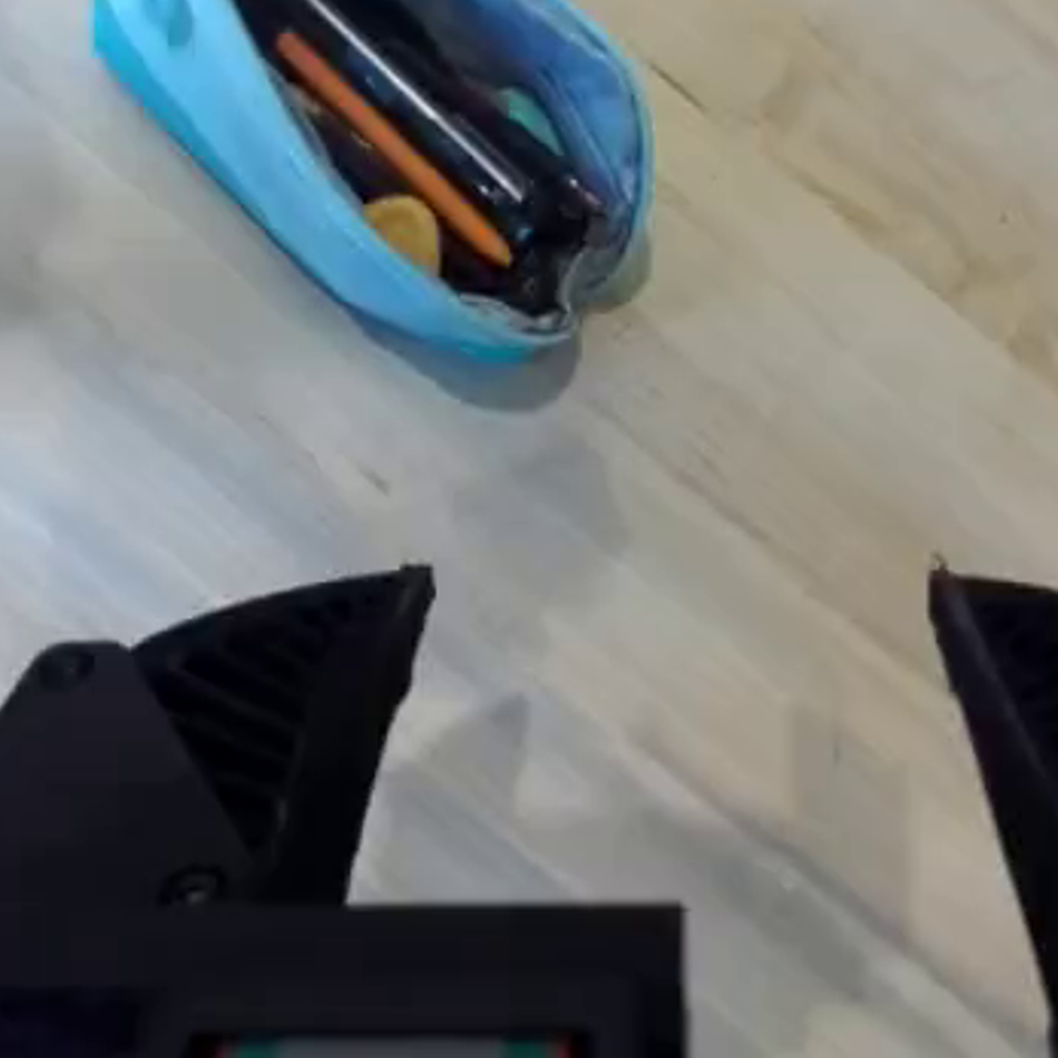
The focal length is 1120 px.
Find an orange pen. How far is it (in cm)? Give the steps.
Position in the image: (461, 218)
Opposite edges: (279, 34), (510, 264)
Apparent size = sqrt((510 - 279)^2 + (264 - 34)^2) = 326 px
Real size: about 11.6 cm
Depth = focal length * real size / apparent size = 1120 * 11.6 / 326 = 39.9 cm
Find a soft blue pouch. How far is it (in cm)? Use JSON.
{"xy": [172, 38], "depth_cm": 39.8}
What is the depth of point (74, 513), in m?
0.405
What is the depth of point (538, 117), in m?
0.427
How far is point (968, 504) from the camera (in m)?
0.460
